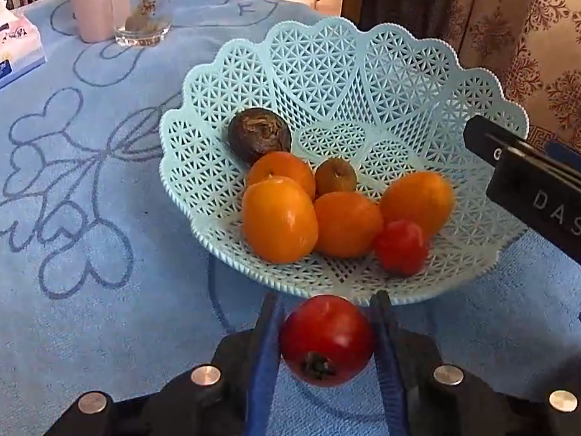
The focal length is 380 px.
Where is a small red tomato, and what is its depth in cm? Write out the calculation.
Location: (400, 247)
Edges: (380, 231), (425, 266)
Size in the image = √((425 - 380)² + (266 - 231)²) = 57 px
Real size ≈ 2.7 cm
Distance from the camera = focal length · real size / size in the image = 380 · 2.7 / 57 = 18.0 cm
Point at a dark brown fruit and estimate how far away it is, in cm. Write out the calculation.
Location: (259, 135)
Edges: (228, 143), (286, 123)
Size in the image = √((286 - 228)² + (143 - 123)²) = 61 px
Real size ≈ 3.8 cm
Distance from the camera = focal length · real size / size in the image = 380 · 3.8 / 61 = 23.7 cm
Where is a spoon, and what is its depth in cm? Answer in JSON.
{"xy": [142, 10], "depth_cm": 31.6}
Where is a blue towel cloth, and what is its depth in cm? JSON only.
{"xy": [20, 355], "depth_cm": 13.8}
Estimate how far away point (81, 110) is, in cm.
26.1
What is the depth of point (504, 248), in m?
0.17
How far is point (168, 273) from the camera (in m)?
0.19
